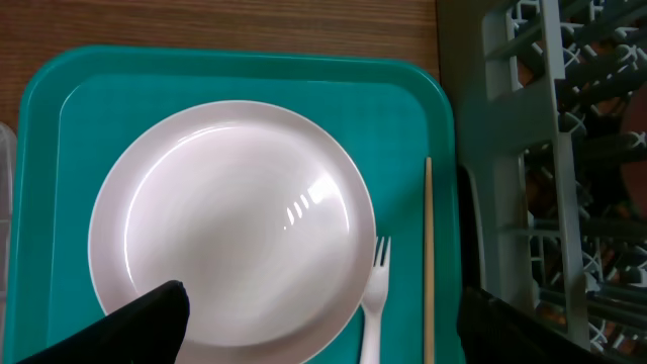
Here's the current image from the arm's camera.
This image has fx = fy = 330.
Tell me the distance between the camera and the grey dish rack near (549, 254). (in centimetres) 25.6cm
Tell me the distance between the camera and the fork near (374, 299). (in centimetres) 24.0cm
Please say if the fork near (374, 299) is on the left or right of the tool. Right
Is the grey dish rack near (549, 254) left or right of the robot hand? Right
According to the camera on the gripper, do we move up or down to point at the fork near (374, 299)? Down
